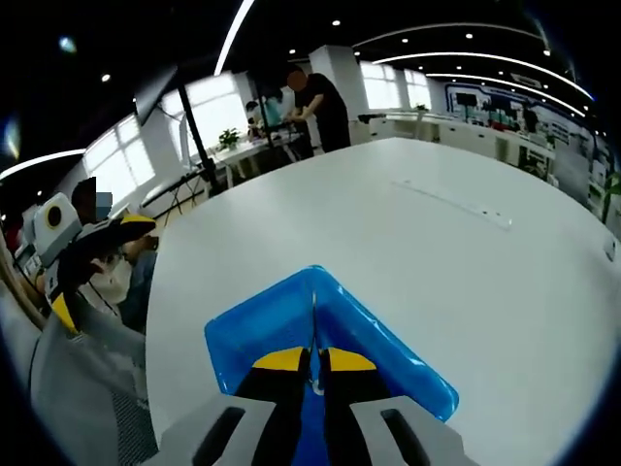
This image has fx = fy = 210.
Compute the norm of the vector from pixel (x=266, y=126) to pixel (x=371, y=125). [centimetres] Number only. 203.2
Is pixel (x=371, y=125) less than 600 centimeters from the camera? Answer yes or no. yes
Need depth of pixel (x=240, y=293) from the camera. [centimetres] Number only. 25.4
